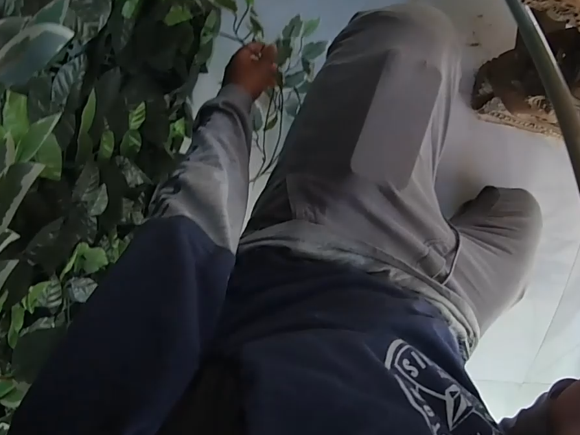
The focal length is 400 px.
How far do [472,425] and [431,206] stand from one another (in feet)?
0.935

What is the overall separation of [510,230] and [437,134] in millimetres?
241

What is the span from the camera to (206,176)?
370 millimetres

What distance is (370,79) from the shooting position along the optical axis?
0.390 meters

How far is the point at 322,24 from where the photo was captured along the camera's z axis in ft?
2.163

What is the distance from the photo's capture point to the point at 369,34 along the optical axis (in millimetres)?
407

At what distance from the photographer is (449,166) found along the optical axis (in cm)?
70.9

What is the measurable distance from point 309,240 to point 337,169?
0.255 feet

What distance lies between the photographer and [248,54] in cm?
54.5

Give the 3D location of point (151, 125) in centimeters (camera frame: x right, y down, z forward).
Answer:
(-22.1, -14.3, 59.5)

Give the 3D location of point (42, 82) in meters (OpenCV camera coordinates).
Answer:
(-0.243, -0.127, 0.317)

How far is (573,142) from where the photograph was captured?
0.222 metres

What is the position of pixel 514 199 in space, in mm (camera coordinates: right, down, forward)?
(383, -27, 602)

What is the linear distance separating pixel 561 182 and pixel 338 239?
2.097 feet

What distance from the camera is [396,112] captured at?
15.53 inches

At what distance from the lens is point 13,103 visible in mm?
284
